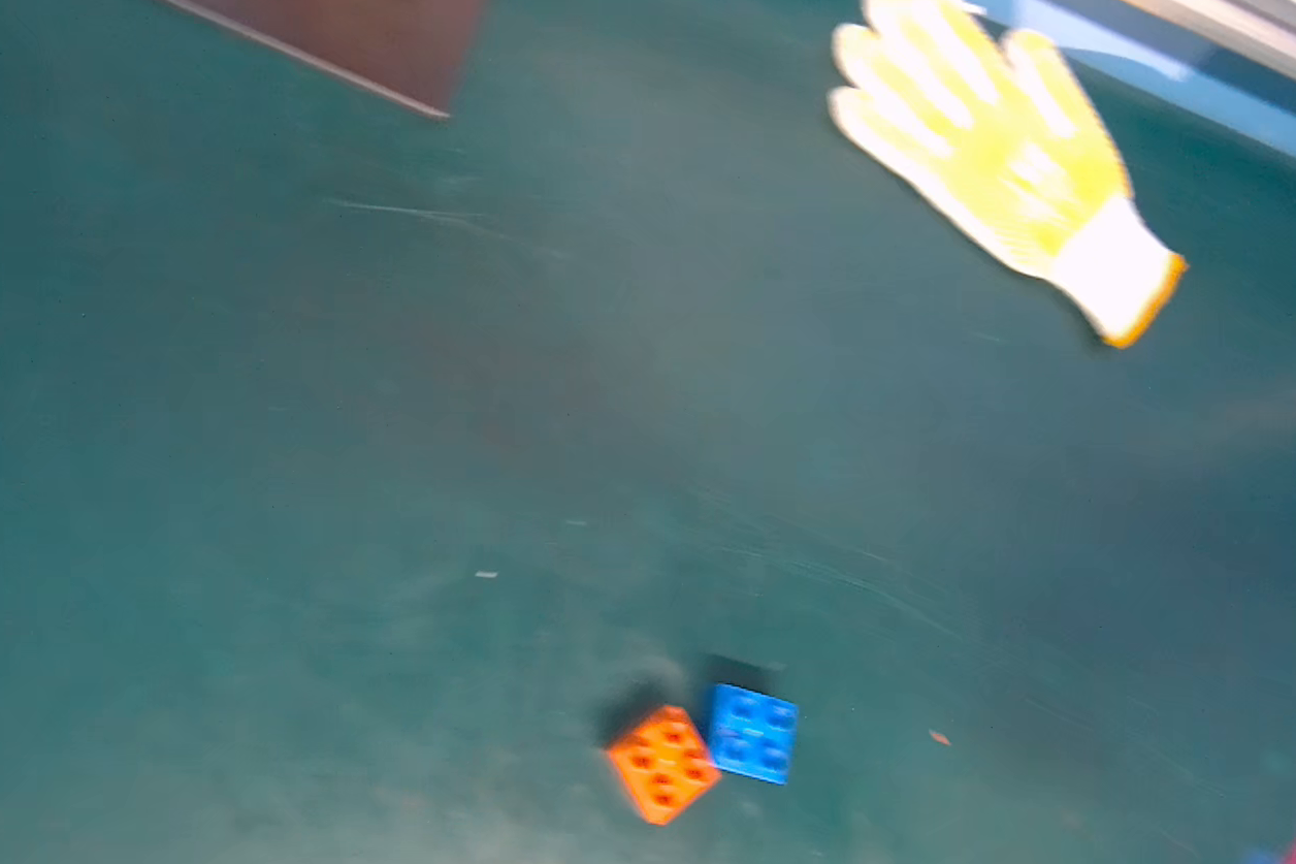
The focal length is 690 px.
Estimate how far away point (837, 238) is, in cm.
35.4
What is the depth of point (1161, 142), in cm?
42.1
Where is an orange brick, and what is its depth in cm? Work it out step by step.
Position in the image: (663, 764)
Opposite edges: (640, 724), (688, 805)
Apparent size = √((688 − 640)² + (805 − 724)²) = 94 px
Real size ≈ 3.5 cm
Distance = focal length × real size / apparent size = 690 × 3.5 / 94 = 25.7 cm
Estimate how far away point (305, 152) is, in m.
0.299
